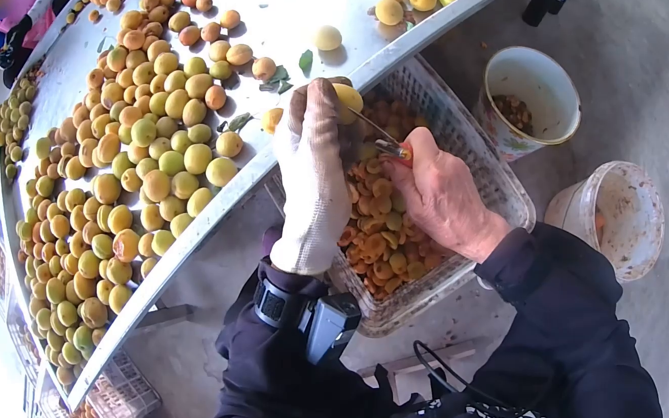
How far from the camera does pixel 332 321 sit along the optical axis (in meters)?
0.234

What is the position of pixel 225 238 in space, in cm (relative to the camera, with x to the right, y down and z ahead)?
(-28.5, 7.5, 77.7)

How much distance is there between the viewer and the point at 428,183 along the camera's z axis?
0.260m

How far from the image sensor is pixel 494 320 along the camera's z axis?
0.682 meters

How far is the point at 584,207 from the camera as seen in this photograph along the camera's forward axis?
46.7cm

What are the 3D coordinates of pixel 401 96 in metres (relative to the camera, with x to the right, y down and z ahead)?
(0.150, -0.260, 0.675)

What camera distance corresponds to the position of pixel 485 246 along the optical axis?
266 mm

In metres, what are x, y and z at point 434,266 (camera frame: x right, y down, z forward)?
(0.219, 0.127, 0.657)

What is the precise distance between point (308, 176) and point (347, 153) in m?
0.049

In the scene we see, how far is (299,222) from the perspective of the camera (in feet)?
0.793

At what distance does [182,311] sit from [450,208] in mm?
848

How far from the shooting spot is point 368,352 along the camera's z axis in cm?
72.5

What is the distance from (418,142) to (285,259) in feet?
0.502

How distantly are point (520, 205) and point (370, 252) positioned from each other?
1.057 feet

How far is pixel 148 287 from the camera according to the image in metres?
0.353

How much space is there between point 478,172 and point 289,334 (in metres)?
0.457

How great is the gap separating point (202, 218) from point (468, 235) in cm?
28.8

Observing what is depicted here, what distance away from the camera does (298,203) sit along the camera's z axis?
24.0cm

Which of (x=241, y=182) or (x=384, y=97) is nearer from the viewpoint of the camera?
(x=241, y=182)
